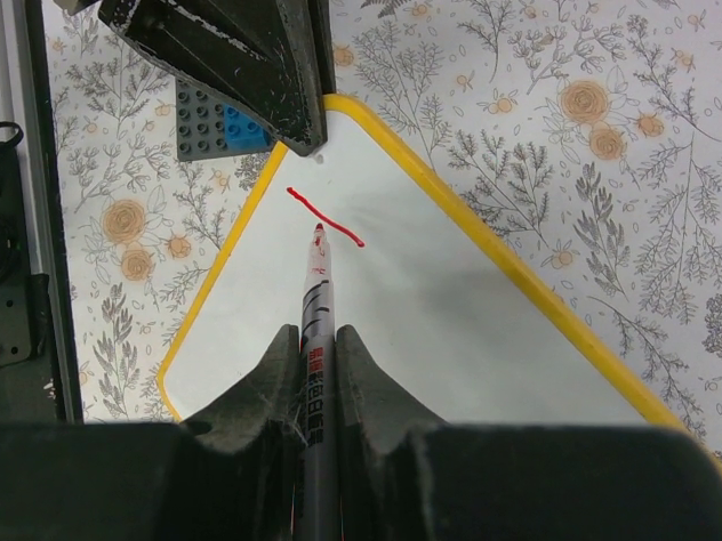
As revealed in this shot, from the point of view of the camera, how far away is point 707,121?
0.43 meters

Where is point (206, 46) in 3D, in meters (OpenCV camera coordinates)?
(-0.054, -0.079, 0.169)

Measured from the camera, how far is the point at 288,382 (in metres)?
0.10

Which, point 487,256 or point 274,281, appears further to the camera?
point 274,281

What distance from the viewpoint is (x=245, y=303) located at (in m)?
0.26

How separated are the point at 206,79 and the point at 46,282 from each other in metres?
0.32

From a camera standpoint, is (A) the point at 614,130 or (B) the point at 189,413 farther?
(A) the point at 614,130

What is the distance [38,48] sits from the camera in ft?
1.47

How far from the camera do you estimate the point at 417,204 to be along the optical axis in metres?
0.18

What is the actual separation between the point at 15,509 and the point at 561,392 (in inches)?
6.87

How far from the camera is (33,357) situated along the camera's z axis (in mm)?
387

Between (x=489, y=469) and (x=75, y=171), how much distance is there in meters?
0.48

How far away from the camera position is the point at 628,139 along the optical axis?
42.4 centimetres

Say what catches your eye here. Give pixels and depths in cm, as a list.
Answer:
- red marker (317,304): 15.1 cm

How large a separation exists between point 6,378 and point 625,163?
0.54 metres

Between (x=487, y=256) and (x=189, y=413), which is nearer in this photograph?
(x=487, y=256)

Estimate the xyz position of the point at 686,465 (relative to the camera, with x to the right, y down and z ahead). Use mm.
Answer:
(20, 12, 33)

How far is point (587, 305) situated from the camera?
1.306 ft
